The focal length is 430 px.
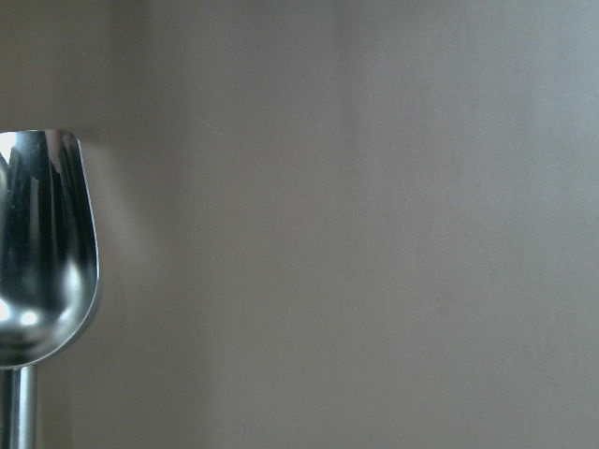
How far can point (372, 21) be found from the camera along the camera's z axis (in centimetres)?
29.4

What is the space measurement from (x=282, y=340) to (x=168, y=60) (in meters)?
0.203

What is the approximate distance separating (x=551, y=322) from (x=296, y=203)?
0.640 feet

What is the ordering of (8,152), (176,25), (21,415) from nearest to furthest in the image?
(21,415), (8,152), (176,25)

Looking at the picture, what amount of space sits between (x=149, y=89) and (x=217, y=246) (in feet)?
0.375

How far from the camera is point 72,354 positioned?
28.6 cm

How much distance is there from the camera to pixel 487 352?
29.7cm

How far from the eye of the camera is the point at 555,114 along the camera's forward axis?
299 millimetres

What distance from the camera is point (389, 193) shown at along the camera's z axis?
295 mm

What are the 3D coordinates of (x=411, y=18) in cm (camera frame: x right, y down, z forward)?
(7.6, -14.0, 29.5)

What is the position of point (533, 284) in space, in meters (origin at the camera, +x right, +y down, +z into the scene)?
(0.161, 0.043, 0.299)

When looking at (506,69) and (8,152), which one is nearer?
(8,152)

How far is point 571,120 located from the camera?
0.983 ft

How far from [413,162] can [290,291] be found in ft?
0.398

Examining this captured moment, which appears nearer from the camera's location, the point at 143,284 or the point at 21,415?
the point at 21,415

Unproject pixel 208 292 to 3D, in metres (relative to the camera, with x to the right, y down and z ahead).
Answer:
(-0.062, 0.046, 0.290)

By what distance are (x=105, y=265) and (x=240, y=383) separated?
11.9cm

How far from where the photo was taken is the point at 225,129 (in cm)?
29.0

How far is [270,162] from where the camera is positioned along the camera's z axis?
11.48 inches

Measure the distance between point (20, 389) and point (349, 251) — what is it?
212 millimetres

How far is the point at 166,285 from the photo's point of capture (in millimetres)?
289

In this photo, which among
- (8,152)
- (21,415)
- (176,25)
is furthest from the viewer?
(176,25)

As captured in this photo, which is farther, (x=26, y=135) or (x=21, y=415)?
(x=26, y=135)
